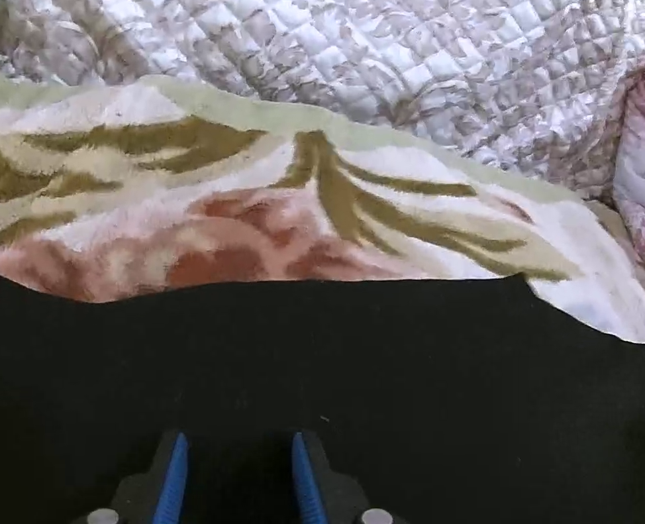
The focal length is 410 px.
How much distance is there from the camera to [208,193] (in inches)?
9.74

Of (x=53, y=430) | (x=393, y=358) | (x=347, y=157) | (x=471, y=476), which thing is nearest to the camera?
(x=53, y=430)

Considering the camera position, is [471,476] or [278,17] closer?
[471,476]

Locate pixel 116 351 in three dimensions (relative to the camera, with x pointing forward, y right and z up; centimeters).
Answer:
(13.1, -7.4, -3.1)

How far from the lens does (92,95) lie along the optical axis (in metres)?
0.246

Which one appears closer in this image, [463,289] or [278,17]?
[463,289]

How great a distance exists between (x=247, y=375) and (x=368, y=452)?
51 millimetres

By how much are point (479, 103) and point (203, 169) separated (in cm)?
34.6

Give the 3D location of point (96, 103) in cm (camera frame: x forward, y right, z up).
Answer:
(24.1, -15.0, 12.0)

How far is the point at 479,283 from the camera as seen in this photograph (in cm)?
22.5

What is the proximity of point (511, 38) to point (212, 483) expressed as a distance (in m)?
0.513

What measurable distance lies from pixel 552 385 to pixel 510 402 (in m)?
0.041

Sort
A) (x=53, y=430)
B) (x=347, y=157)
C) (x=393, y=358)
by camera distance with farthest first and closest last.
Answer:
1. (x=347, y=157)
2. (x=393, y=358)
3. (x=53, y=430)

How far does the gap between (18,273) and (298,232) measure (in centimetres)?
14.6

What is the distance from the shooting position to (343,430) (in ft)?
0.432

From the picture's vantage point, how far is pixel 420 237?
27.9cm

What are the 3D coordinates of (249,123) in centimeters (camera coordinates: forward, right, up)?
(33.3, -5.7, 12.0)

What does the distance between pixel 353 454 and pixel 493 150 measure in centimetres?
46.4

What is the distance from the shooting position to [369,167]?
1.094ft

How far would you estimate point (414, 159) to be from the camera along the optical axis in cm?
34.7

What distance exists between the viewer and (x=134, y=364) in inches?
5.06

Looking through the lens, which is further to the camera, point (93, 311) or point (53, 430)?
point (93, 311)

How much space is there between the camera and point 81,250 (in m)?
0.179
